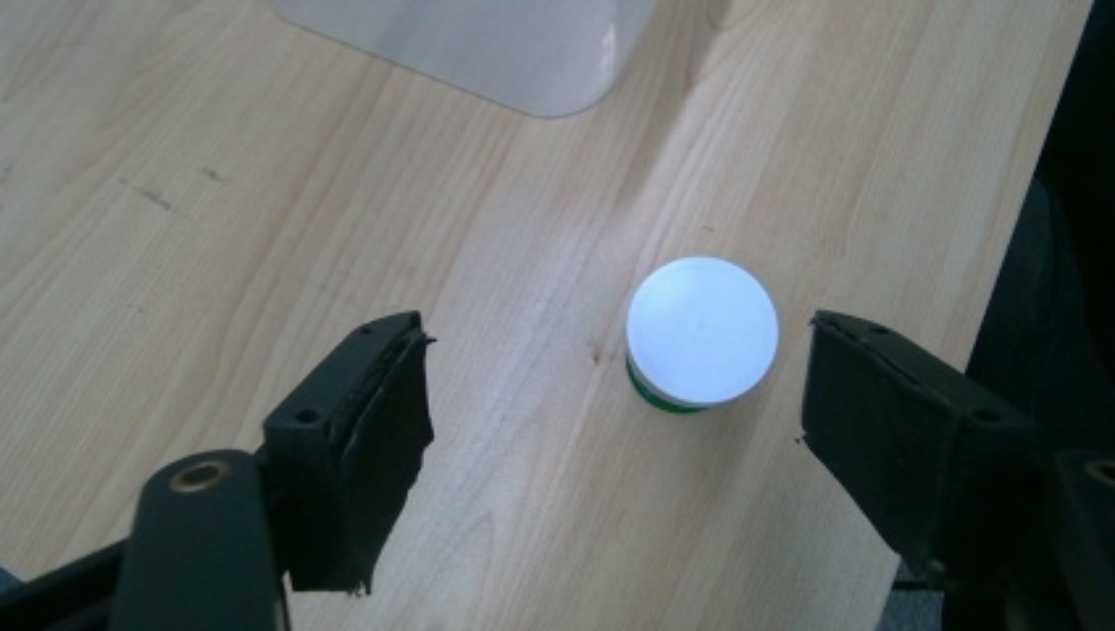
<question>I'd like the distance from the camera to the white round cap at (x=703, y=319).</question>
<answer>About 6 in.</answer>
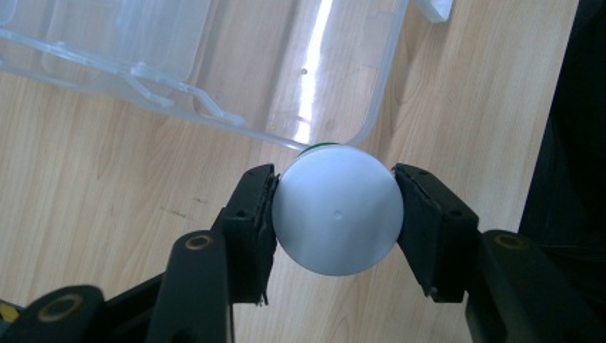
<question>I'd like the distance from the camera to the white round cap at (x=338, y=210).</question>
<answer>About 4 in.</answer>
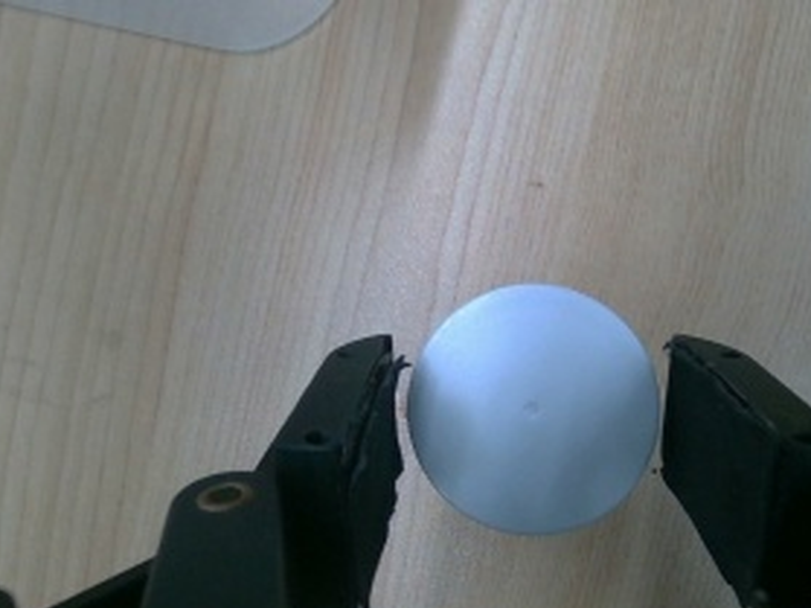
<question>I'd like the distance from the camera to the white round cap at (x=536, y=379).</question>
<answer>About 3 in.</answer>
